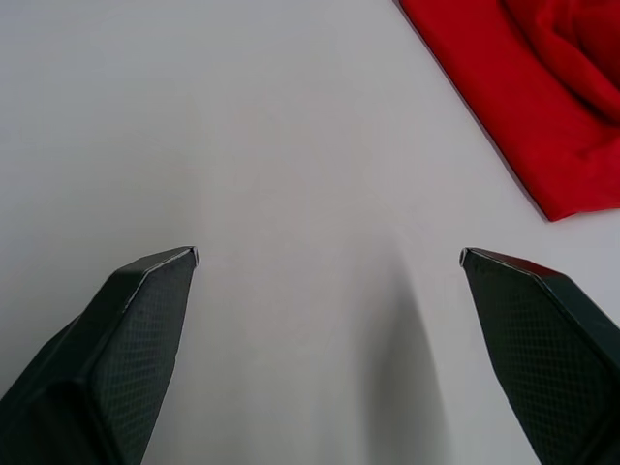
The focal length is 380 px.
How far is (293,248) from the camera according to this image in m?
0.120

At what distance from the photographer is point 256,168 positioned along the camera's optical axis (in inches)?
5.27

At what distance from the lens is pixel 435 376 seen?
4.10 inches

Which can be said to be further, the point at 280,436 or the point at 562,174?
the point at 562,174

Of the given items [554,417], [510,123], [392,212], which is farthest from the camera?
[510,123]

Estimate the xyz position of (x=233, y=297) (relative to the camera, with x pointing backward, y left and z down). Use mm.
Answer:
(-106, 21, 19)

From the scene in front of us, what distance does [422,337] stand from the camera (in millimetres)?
110

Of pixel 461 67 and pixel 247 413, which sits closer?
pixel 247 413

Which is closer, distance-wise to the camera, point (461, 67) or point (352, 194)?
point (352, 194)

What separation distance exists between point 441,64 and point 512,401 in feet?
0.615

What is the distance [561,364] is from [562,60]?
232mm

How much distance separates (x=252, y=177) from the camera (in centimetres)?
13.1

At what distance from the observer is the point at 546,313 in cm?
6.5

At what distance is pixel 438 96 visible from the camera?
19.1 centimetres

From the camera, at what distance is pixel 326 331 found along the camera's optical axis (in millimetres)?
107

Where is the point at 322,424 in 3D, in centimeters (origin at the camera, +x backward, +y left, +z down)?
(-9.3, -0.3, 4.8)

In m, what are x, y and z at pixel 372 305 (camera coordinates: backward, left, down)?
(-0.114, -0.018, 0.023)

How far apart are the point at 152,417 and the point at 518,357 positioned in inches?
2.82

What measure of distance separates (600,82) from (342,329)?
219 mm

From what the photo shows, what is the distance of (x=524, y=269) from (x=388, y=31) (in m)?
0.180

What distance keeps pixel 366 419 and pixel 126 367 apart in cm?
6.2

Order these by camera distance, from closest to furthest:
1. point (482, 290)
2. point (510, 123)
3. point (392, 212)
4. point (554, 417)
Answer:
point (554, 417) → point (482, 290) → point (392, 212) → point (510, 123)

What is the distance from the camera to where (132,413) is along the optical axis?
0.063 metres
